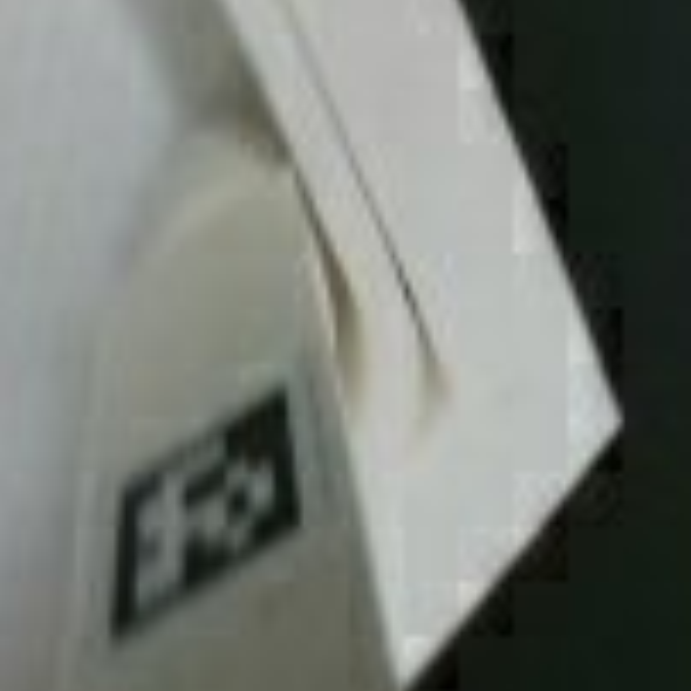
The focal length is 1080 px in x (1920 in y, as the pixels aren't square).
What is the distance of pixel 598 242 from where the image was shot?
206 millimetres

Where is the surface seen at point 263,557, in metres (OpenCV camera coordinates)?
(-0.008, 0.012, 0.107)

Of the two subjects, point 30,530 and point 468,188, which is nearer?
point 468,188

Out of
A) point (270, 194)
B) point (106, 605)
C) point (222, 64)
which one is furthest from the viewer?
point (222, 64)

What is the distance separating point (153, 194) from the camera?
186 millimetres

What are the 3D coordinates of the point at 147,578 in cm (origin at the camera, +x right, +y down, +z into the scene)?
(-2.1, 1.4, 11.3)

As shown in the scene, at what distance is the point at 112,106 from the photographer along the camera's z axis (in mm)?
187

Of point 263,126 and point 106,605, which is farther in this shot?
point 263,126

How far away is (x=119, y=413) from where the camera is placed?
12.9 centimetres

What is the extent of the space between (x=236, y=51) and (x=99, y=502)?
0.074m

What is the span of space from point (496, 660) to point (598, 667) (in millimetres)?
21

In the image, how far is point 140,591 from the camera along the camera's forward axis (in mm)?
112

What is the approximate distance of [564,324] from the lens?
0.178 metres

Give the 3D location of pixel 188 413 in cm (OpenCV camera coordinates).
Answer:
(-1.9, 0.5, 13.0)

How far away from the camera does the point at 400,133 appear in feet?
0.549

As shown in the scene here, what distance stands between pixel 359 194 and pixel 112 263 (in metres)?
0.050

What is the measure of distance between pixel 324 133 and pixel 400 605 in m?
0.048

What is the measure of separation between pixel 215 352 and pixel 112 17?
0.225 feet

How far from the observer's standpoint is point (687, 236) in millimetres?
208

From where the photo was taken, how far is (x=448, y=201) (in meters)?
0.171

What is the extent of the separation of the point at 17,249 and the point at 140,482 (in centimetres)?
7.6

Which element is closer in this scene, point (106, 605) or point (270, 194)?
point (106, 605)

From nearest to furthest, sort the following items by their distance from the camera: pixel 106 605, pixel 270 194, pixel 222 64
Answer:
pixel 106 605
pixel 270 194
pixel 222 64
